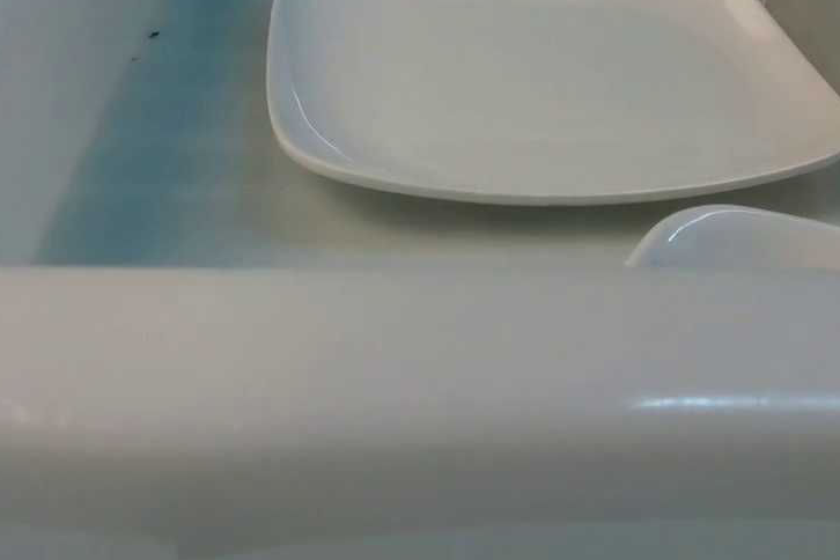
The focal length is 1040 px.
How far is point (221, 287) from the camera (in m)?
0.127
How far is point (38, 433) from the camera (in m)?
0.111
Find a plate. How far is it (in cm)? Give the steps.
Position in the image: (536, 72)
Opposite edges: (266, 70), (819, 74)
Apparent size = sqrt((819 - 266)**2 + (74 - 70)**2) = 553 px
Physical size ~ 26.0 cm
Depth = focal length * physical size / apparent size = 1040 * 26.0 / 553 = 48.9 cm
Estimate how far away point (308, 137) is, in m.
0.429
